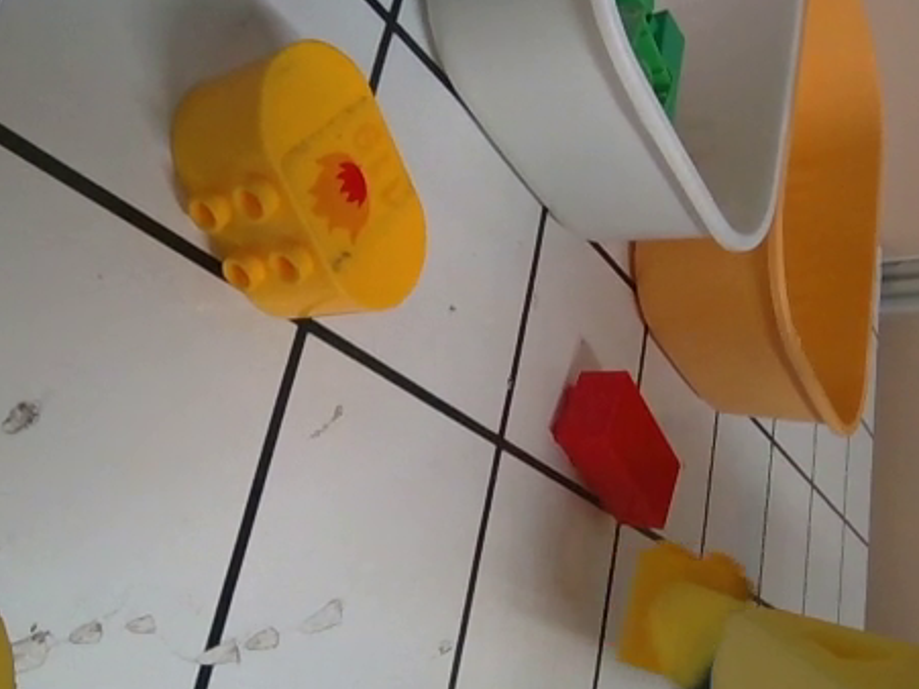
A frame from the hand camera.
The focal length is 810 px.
Operator: To pan the camera from the yellow lego at column 294, row 176 toward the red lego at column 606, row 429, which way should it turn, left or right?
Robot: right
Operator: Leave the rightmost of the two items and take the other. Which one gets taken, the yellow lego at column 294, row 176 or the red lego at column 606, row 429?
Robot: the yellow lego
Operator: If this photo were converted to a disparity image with closer points shown lighter, which would be darker, the yellow lego at column 294, row 176 or the red lego at column 606, row 429?
Robot: the red lego
Operator: Were the photo printed and hung upside down on a wall, which of the yellow lego at column 294, row 176 or the red lego at column 606, row 429 would be seen nearer the floor?
Robot: the yellow lego
Operator: Were both items moved onto the same ray from the camera without changing their distances, which would be the occluded one, the yellow lego at column 294, row 176 or the red lego at column 606, row 429?
Robot: the red lego
